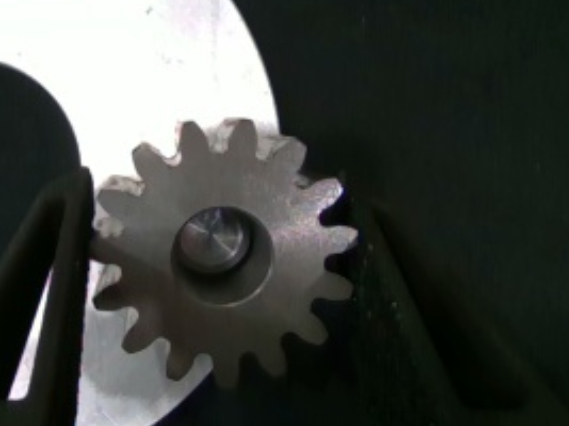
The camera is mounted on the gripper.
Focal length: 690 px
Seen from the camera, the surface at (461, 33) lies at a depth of 16 cm.
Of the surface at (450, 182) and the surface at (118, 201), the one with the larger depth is the surface at (450, 182).
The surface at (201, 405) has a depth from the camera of 16 cm.
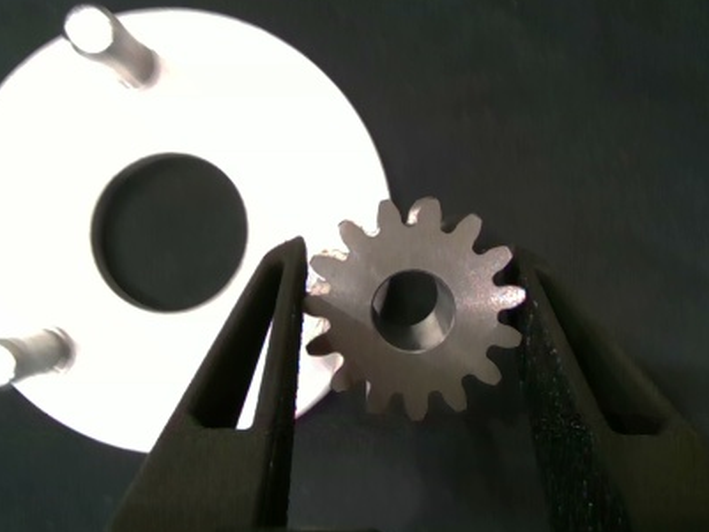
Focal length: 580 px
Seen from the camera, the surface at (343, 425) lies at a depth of 18 cm.
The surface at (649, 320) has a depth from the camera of 18 cm.
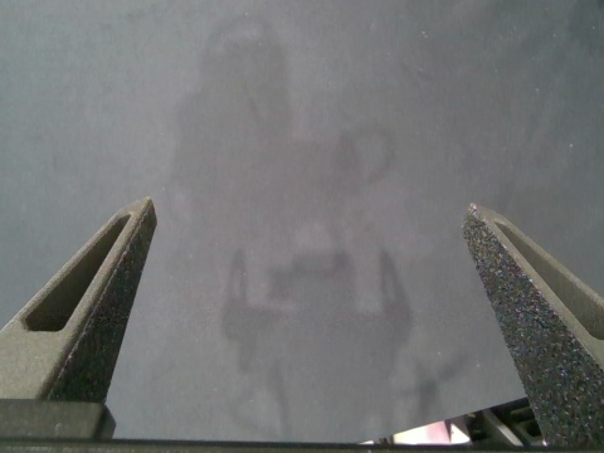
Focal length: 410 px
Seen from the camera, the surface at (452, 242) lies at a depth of 29 cm.
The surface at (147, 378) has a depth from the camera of 29 cm.
